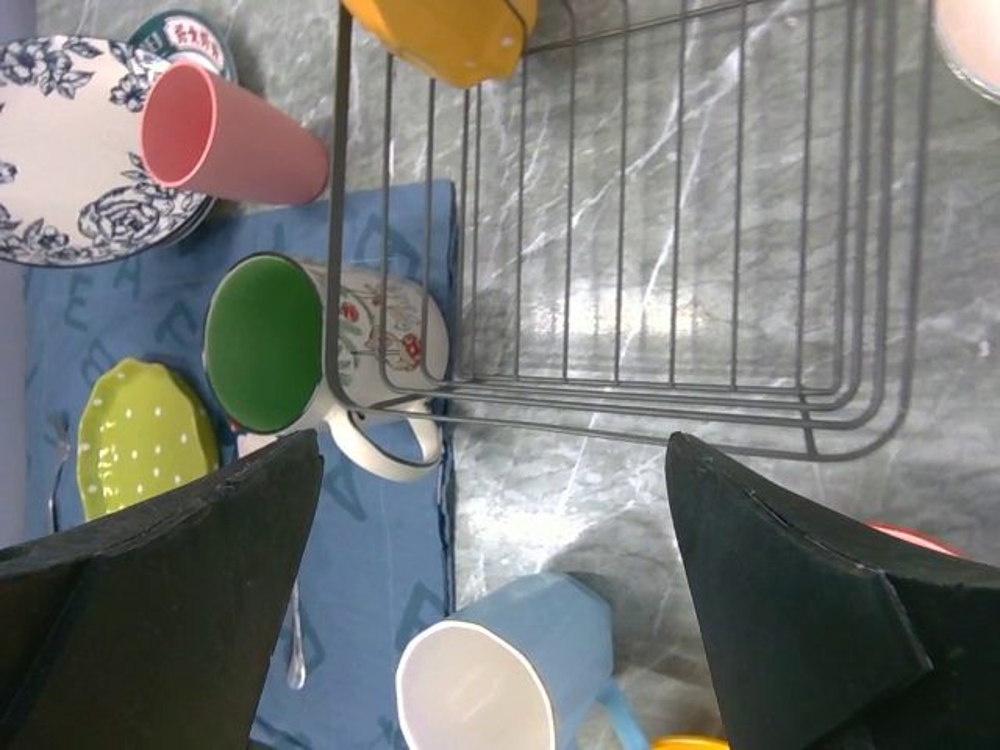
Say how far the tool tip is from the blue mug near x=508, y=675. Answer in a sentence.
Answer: Right now, the blue mug near x=508, y=675 is 214 mm from the gripper tips.
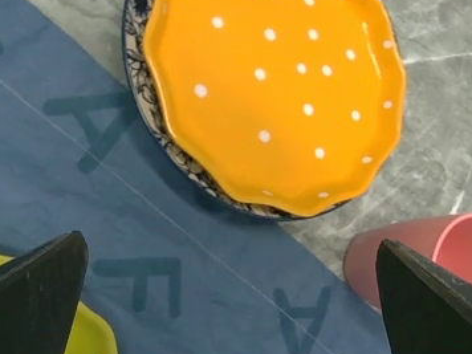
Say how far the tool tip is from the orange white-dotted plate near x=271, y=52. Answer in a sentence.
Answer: Right now, the orange white-dotted plate near x=271, y=52 is 223 mm from the gripper tips.
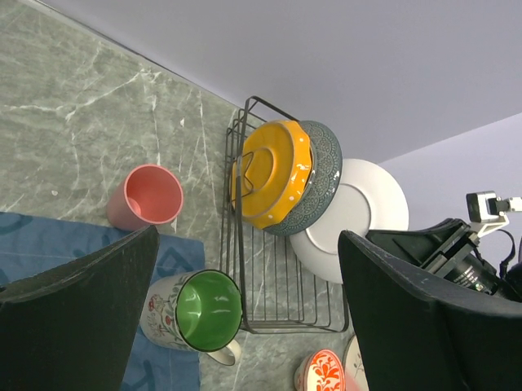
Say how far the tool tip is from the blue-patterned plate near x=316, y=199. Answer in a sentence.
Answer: Right now, the blue-patterned plate near x=316, y=199 is 364 mm from the gripper tips.
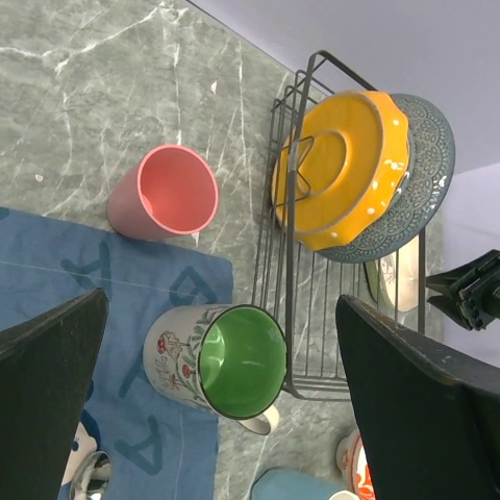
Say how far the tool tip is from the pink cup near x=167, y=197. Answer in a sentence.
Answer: Right now, the pink cup near x=167, y=197 is 284 mm from the gripper tips.
